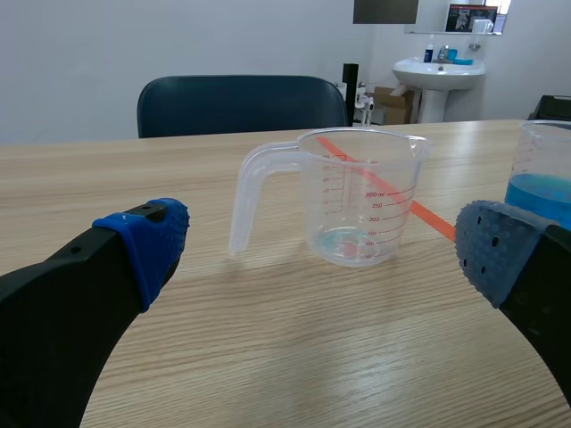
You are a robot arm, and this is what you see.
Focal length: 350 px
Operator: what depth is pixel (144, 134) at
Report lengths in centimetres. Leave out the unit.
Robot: 66.9
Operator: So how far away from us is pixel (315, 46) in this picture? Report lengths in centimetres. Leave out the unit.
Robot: 172.5
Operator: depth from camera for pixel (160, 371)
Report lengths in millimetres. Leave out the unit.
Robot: 179
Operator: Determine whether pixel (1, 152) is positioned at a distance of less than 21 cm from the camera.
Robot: no
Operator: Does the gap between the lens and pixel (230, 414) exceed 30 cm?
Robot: no
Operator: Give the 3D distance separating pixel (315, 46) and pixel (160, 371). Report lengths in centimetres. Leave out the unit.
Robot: 181.9
